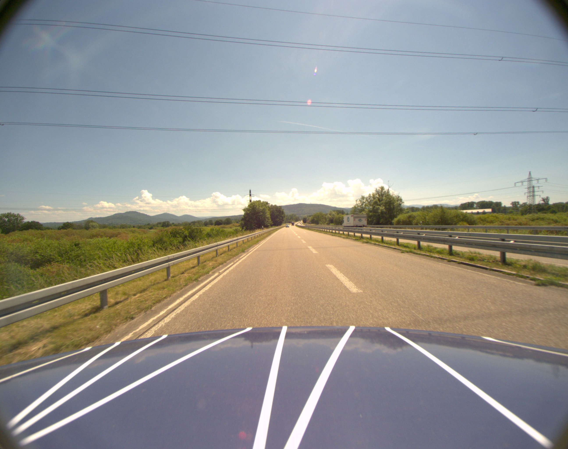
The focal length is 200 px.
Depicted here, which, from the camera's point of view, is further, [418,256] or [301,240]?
[301,240]

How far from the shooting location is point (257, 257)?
10.0 m

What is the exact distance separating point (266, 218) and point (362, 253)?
169 ft

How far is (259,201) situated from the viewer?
2661 inches

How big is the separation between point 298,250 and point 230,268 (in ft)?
18.0

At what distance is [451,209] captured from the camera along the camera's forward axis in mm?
42415

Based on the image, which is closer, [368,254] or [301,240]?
[368,254]

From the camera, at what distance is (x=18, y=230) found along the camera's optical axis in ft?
184

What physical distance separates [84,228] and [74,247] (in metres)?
74.2

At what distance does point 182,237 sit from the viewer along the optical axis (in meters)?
27.9

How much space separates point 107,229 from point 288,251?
7125 cm

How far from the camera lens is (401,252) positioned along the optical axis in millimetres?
10156

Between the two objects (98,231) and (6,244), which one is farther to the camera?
(98,231)

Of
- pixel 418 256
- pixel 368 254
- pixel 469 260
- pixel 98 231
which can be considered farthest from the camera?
pixel 98 231

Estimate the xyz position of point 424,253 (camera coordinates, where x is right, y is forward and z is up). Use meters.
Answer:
(6.48, 9.27, -1.25)

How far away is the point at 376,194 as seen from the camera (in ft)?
210

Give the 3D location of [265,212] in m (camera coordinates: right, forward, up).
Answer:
(-5.63, 57.87, 4.03)

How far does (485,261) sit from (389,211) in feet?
207

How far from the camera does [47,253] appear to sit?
13.4 meters

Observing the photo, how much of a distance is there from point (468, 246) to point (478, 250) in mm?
366

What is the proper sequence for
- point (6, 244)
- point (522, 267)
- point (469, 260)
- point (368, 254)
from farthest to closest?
point (6, 244) → point (368, 254) → point (469, 260) → point (522, 267)

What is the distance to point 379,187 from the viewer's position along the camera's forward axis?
6297cm

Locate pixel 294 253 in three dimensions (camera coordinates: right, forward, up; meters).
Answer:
(0.52, 11.03, -1.47)
